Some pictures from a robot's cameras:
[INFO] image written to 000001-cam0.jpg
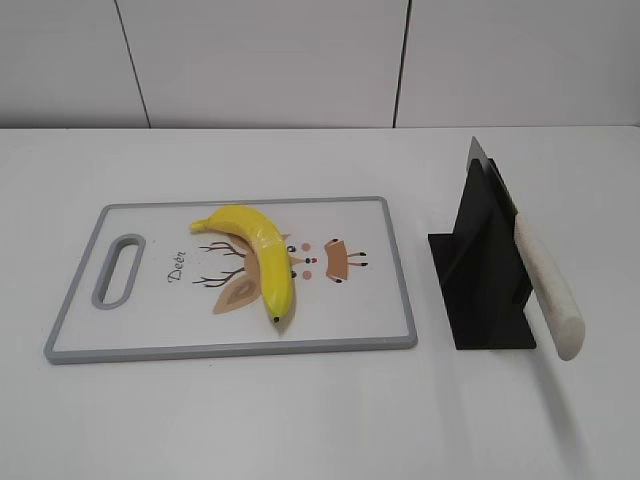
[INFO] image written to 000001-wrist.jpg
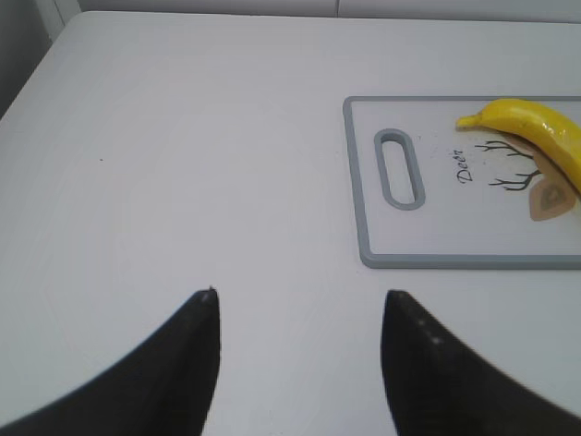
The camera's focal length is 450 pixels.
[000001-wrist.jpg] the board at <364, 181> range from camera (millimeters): 445
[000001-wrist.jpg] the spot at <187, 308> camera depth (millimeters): 106
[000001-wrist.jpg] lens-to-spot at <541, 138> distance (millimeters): 456
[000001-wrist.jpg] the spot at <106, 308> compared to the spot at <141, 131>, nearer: spot at <106, 308>
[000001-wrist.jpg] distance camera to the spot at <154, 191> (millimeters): 441
